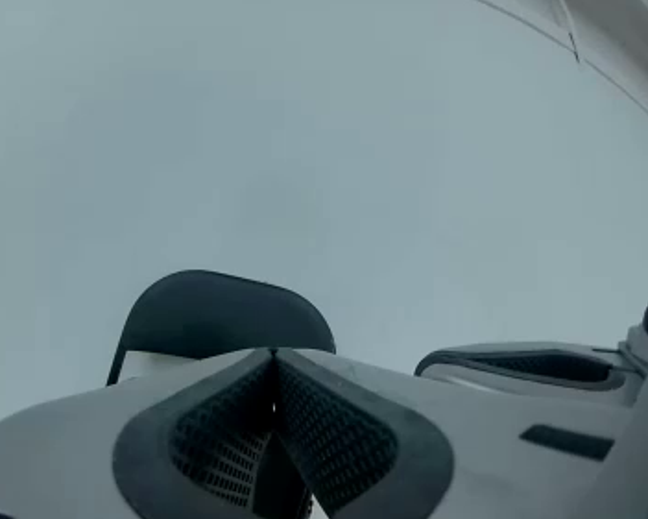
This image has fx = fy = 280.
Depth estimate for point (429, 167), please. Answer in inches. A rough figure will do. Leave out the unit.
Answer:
28
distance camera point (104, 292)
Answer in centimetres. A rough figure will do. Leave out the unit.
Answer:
54
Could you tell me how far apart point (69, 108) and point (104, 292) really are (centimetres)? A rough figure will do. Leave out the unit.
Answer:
55
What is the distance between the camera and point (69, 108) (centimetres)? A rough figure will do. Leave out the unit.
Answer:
52
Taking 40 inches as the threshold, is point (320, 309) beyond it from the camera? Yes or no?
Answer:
no
